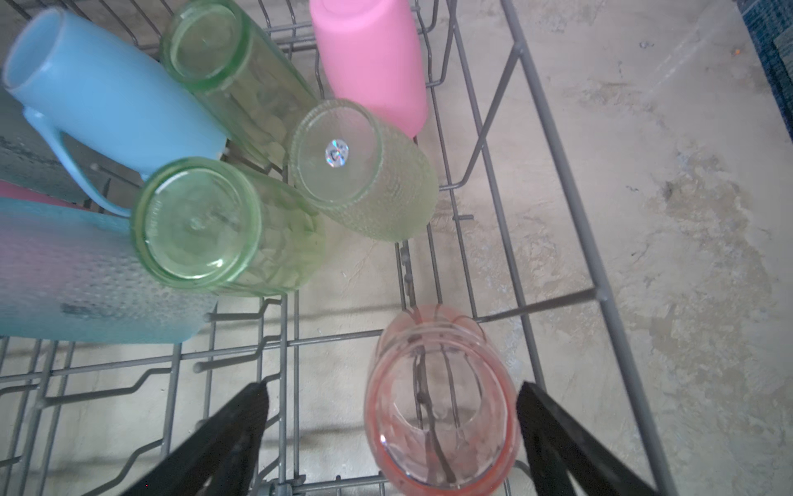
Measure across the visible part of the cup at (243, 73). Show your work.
Real size: about 6.2 cm
Edge pixels: (206, 109), (275, 45)
Size in the image = sqrt((275 - 206)^2 + (109 - 45)^2) = 94 px
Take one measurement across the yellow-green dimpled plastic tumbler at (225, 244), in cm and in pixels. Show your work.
Real size: about 5.9 cm
Edge pixels: (218, 292), (238, 167)
Size in the image = sqrt((238 - 218)^2 + (292 - 167)^2) = 127 px
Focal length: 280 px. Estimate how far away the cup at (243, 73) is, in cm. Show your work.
Distance = focal length * real size / size in the image = 280 * 6.2 / 94 = 18.5 cm
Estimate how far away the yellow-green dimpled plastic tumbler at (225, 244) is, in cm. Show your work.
Distance = focal length * real size / size in the image = 280 * 5.9 / 127 = 13.0 cm
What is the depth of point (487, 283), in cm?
26.3
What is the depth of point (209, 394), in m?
0.24
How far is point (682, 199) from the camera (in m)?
0.28
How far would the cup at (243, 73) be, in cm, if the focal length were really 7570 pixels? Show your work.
Distance = focal length * real size / size in the image = 7570 * 6.2 / 94 = 499.3 cm
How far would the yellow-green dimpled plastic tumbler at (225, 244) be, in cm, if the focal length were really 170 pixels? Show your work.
Distance = focal length * real size / size in the image = 170 * 5.9 / 127 = 7.9 cm
